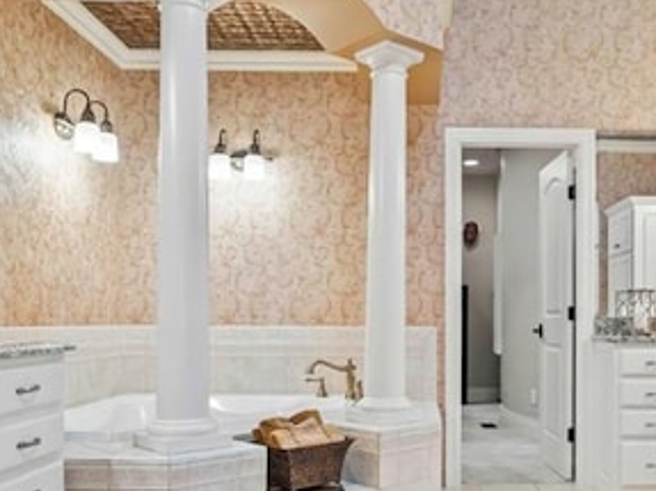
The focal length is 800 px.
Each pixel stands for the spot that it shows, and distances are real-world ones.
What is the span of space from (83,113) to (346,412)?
7.02ft

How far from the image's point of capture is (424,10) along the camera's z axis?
3641mm

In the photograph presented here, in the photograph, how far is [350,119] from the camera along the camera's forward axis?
196 inches

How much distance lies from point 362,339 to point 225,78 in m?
1.78

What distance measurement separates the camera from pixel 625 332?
435cm

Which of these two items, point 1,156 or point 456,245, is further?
point 456,245

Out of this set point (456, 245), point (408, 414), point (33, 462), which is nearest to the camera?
point (33, 462)

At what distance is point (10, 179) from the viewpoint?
12.5 feet

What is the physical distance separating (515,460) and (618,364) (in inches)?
63.7

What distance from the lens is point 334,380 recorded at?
4.74 metres

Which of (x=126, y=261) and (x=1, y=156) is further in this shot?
(x=126, y=261)

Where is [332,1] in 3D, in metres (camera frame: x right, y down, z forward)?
(0.03, -1.01, 3.42)

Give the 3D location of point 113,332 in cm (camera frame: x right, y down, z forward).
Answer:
(-118, 49, 466)

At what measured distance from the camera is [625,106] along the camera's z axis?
4.59 meters

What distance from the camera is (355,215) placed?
4905 mm

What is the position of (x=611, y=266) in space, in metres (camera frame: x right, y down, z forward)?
(1.65, 0.12, 4.49)

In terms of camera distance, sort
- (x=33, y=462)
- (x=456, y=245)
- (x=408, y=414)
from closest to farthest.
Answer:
(x=33, y=462) → (x=408, y=414) → (x=456, y=245)

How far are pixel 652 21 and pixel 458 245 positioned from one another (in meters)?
1.76

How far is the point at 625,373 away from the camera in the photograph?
13.2 ft

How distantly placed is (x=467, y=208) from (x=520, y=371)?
8.39 ft

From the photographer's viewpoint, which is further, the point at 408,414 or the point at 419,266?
the point at 419,266

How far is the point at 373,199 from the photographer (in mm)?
3708

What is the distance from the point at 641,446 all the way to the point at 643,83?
6.94 feet
